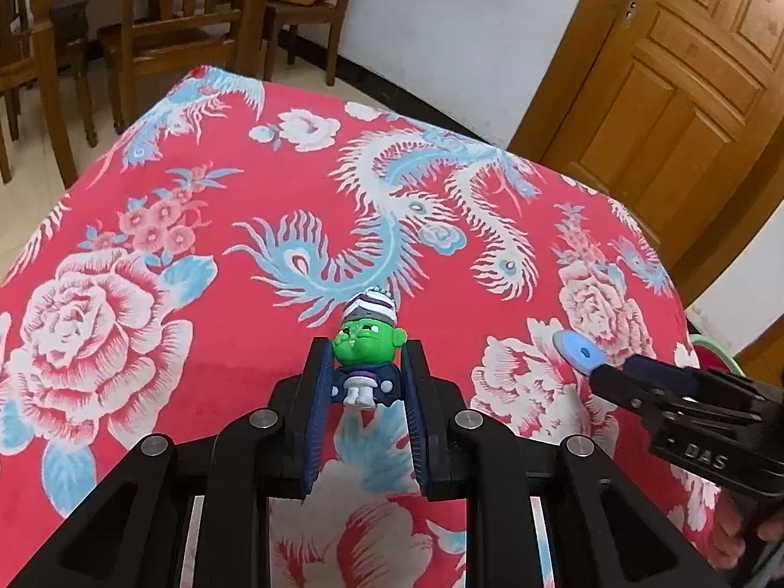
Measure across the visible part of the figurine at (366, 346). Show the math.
True size ~ 2.2 cm
Endpoints: (333, 342), (395, 351)
Size in pixels = sqrt((395 - 333)**2 + (351 - 342)**2) = 63 px
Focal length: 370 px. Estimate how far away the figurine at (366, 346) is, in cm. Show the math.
Depth = focal length * true size / size in pixels = 370 * 2.2 / 63 = 12.9 cm
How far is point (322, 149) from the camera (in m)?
0.299
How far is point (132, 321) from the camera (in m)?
0.158
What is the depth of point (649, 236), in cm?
122.7
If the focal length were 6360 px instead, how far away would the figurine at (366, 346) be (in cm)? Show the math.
Depth = focal length * true size / size in pixels = 6360 * 2.2 / 63 = 222.1 cm
